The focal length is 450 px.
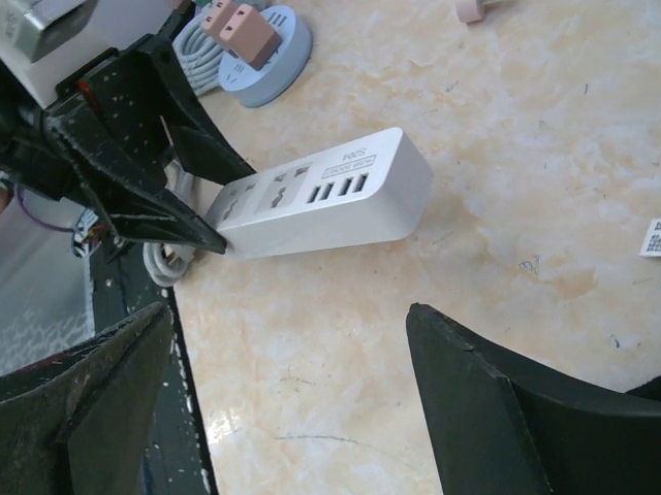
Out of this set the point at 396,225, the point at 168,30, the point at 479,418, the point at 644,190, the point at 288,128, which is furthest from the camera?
the point at 168,30

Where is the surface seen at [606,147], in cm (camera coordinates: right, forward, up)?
(15.7, 26.3, 5.7)

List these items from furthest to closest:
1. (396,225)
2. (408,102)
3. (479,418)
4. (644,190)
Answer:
(408,102)
(644,190)
(396,225)
(479,418)

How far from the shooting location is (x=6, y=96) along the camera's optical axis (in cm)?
27.7

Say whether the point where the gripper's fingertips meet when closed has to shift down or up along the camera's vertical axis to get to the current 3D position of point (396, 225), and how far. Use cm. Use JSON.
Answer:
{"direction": "up", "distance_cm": 3.2}

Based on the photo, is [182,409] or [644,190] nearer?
[644,190]

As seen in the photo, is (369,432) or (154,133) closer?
(369,432)

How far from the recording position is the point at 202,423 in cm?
35.4

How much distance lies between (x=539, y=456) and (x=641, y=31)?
0.304 meters

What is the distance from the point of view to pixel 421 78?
1.185 feet

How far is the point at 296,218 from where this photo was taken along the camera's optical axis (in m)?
0.236

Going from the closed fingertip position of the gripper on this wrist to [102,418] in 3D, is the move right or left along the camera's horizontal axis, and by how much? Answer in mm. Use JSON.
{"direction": "left", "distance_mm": 36}

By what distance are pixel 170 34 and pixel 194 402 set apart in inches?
19.92

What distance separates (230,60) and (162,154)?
213 millimetres

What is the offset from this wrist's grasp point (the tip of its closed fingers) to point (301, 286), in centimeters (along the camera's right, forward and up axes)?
(-1.1, 20.1, -0.9)

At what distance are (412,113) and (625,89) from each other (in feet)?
0.450

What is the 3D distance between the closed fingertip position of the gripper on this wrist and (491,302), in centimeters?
15.8

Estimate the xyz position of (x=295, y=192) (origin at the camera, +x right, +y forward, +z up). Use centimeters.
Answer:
(-1.9, 24.7, 3.1)

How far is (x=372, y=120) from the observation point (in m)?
0.373

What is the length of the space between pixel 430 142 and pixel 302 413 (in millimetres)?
214

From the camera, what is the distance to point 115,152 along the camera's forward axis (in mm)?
251

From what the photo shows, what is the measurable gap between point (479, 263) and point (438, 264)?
0.086 ft

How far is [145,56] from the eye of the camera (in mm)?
267

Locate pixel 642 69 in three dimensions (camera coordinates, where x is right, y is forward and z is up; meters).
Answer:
(0.181, 0.269, 0.104)

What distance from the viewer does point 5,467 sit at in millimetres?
61

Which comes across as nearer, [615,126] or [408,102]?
[615,126]

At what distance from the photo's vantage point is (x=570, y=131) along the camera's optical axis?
278 millimetres
